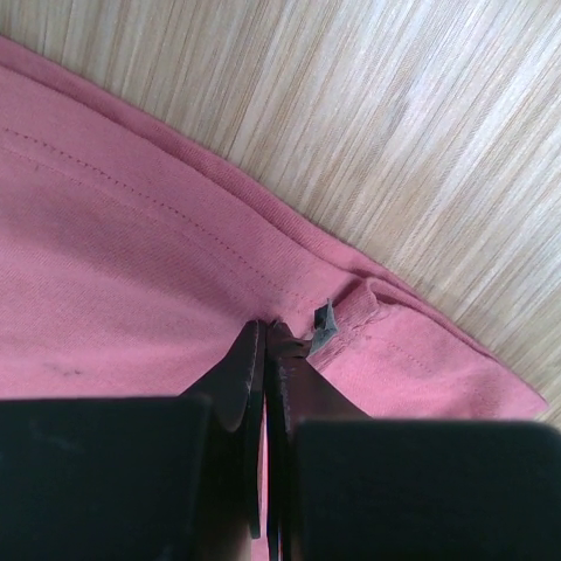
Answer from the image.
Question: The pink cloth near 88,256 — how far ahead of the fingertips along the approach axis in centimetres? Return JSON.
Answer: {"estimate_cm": 1.6}

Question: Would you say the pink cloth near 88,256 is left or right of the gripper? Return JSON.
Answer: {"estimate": "left"}

